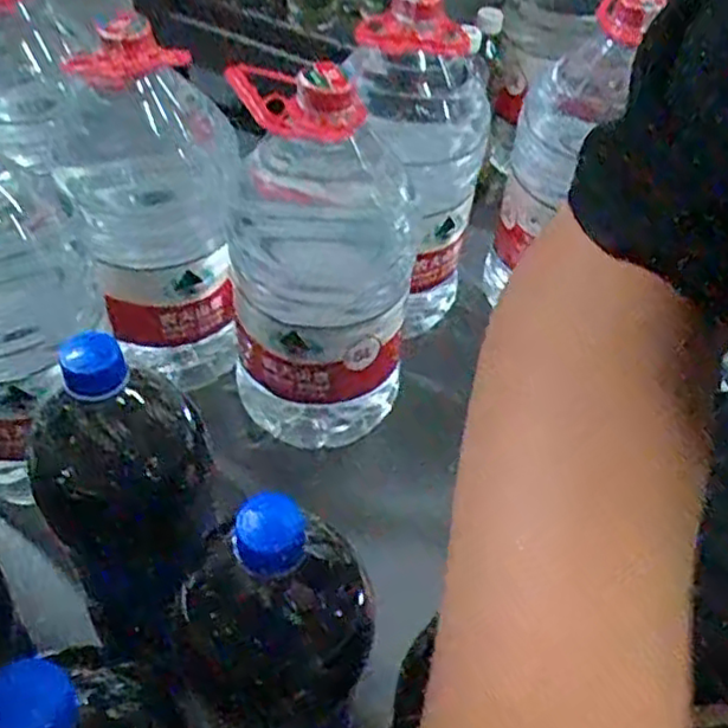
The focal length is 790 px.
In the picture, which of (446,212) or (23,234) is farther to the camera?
(446,212)

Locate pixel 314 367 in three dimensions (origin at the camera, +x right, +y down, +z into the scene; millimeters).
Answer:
(-41, 3, 658)

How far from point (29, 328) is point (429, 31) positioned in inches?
18.17

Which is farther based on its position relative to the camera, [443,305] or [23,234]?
[443,305]

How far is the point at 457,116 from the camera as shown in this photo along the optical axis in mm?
705

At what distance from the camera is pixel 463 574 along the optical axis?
0.744 feet

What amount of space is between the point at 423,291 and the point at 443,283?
0.136ft

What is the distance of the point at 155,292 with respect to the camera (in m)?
0.68

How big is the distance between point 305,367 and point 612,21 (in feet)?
1.27

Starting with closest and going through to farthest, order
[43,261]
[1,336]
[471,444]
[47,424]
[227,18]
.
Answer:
1. [471,444]
2. [47,424]
3. [43,261]
4. [1,336]
5. [227,18]

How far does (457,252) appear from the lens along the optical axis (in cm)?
79.6

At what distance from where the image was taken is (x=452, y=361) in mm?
891

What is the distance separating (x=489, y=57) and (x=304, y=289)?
390mm

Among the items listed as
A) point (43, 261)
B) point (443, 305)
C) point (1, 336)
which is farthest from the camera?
point (443, 305)

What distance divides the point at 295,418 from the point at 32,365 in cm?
28.3

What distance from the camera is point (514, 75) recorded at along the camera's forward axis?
955 mm

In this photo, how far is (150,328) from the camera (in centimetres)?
71.2

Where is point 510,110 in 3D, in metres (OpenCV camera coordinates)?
(0.178, -0.307, 0.964)

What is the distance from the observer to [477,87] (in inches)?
27.72

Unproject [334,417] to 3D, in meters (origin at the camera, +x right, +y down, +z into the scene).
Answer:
(-0.027, 0.048, 0.721)

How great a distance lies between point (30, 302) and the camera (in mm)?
736

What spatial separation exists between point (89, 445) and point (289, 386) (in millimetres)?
249

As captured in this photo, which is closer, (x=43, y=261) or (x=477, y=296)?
(x=43, y=261)
